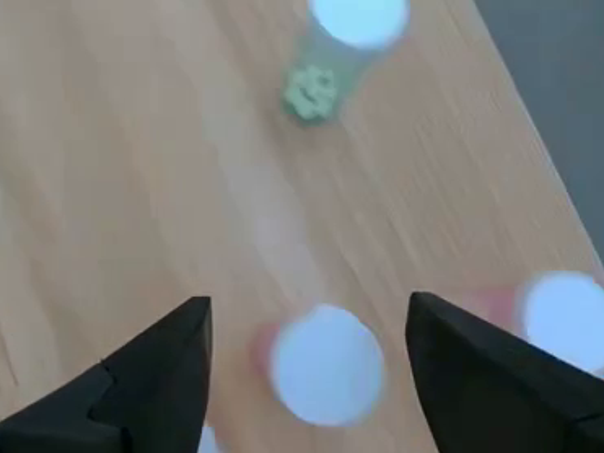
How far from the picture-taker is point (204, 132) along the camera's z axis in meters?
0.189

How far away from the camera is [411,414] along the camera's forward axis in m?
0.188

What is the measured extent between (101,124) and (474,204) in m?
0.141

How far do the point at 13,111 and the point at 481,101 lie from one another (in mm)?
175

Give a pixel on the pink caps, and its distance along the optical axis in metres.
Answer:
(328, 364), 0.123 metres

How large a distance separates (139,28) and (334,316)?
133mm

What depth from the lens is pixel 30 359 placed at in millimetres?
297

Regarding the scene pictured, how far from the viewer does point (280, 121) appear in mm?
195

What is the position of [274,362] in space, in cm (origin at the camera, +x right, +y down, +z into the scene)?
(-0.7, 3.1, 12.1)

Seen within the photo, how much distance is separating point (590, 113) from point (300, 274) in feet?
4.434

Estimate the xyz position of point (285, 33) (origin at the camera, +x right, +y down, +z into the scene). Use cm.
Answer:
(-0.7, -7.4, 20.2)

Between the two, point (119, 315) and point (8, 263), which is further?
point (8, 263)

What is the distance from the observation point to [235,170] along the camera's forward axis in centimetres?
18.9

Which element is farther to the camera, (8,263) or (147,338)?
(8,263)

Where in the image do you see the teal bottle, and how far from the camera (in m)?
[339, 31], 0.140 m

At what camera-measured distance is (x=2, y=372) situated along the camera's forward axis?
29.3 cm

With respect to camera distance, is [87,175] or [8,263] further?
[8,263]

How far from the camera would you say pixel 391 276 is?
0.194m

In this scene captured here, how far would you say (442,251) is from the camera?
200mm
